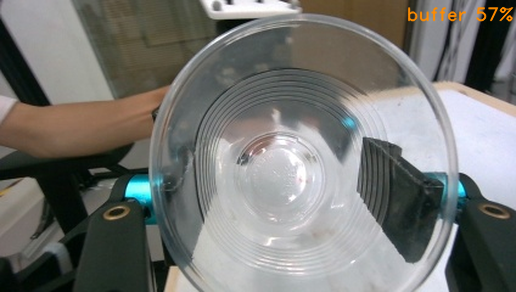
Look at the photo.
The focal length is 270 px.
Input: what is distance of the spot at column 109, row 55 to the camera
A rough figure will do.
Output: 2.1 m.
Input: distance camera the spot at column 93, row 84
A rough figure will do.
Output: 2.2 m.
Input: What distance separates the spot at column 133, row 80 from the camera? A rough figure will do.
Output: 2.2 m.
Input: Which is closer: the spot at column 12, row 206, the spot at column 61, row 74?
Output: The spot at column 12, row 206.
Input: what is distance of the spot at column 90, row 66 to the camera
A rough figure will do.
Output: 2.1 m.
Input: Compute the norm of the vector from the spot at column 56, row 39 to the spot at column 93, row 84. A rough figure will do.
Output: 0.4 m.
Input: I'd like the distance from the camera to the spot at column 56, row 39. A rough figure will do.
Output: 2.0 m.
